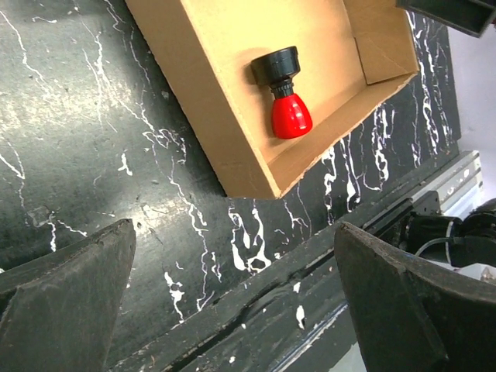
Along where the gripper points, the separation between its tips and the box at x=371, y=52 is 0.291 metres.
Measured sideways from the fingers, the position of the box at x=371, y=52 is 0.158 metres to the right.
